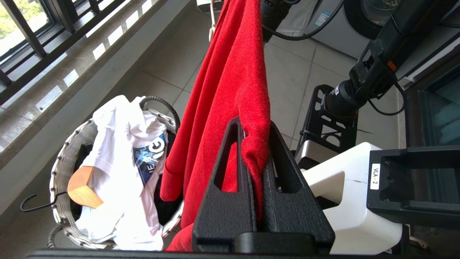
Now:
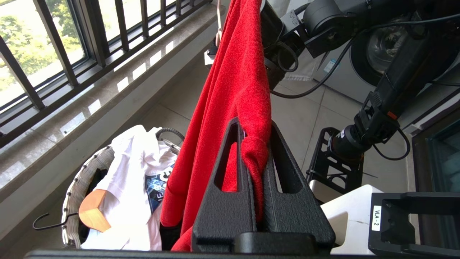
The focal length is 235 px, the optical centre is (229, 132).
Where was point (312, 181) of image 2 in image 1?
[307, 141]
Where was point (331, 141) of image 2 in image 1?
[325, 99]
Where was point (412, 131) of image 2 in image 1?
[404, 84]
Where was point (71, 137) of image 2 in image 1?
[48, 114]
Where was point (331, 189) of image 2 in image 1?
[326, 148]
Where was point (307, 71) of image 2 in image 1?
[297, 25]
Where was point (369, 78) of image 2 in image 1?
[363, 30]
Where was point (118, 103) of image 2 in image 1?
[96, 72]
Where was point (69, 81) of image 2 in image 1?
[35, 52]
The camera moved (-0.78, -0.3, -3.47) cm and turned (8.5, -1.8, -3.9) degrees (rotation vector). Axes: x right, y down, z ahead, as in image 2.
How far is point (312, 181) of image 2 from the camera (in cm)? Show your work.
Match in image 1: (307, 141)
Lens distortion: small
With the camera's turn undone = (307, 141) rotated by (-8.5, 1.8, 3.9) degrees = (315, 182)
Shift in x = 315 - 312 = 3 px, too small to triangulate
Depth: about 62.5 cm
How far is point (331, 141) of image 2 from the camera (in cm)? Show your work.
Match in image 1: (325, 99)
Lens distortion: small
With the camera's turn undone = (325, 99) rotated by (-8.5, 1.8, 3.9) degrees = (334, 141)
Shift in x = 334 - 331 = 3 px, too small to triangulate
Depth: about 71.7 cm
